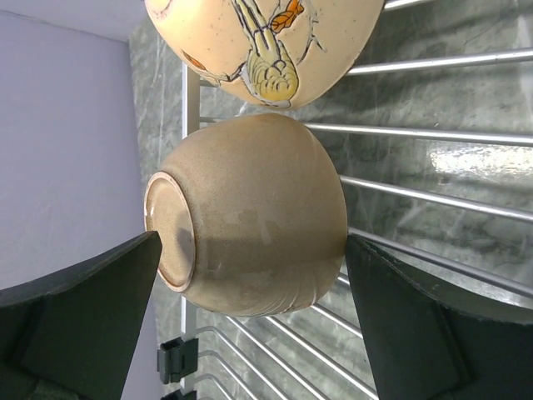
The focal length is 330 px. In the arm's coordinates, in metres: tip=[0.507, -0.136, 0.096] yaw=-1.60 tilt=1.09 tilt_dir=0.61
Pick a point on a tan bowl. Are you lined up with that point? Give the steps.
Tan bowl: pixel (245, 206)
Spot straight below the gripper: (252, 240)
Error right in the picture: about 0.011 m, after correcting for the viewing angle (in raw pixels, the point is left of the landing spot)
Error up in the picture: about 0.017 m
Picture right, in the arm's axes = (cos(yaw), sin(yaw)) = (cos(-1.60), sin(-1.60)) = (-0.029, -1.000)
Picture up, in the arm's axes = (-sin(yaw), cos(yaw)) = (1.000, -0.029)
Move = error right * picture right + error up * picture up = 0.011 * (-0.029, -1.000) + 0.017 * (1.000, -0.029) = (0.017, -0.011) m
New position = tip + move = (0.507, -0.136) + (0.017, -0.011) = (0.524, -0.147) m
Length of the move = sqrt(0.017^2 + (-0.011)^2) = 0.02025 m
Lined up (within 0.02 m)? 0.02025 >= 0.02, so no
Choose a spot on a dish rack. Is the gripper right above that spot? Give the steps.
Dish rack: pixel (191, 120)
Spot straight below the gripper: (252, 240)
Error right in the picture: about -0.081 m
Error up in the picture: about 0.065 m
Picture right, in the arm's axes = (cos(yaw), sin(yaw)) = (cos(-1.60), sin(-1.60)) = (-0.029, -1.000)
Picture up, in the arm's axes = (-sin(yaw), cos(yaw)) = (1.000, -0.029)
Move = error right * picture right + error up * picture up = -0.081 * (-0.029, -1.000) + 0.065 * (1.000, -0.029) = (0.067, 0.079) m
New position = tip + move = (0.507, -0.136) + (0.067, 0.079) = (0.574, -0.057) m
Length of the move = sqrt(0.067^2 + 0.079^2) = 0.104 m
Lined up (within 0.02 m)? 0.104 >= 0.02, so no
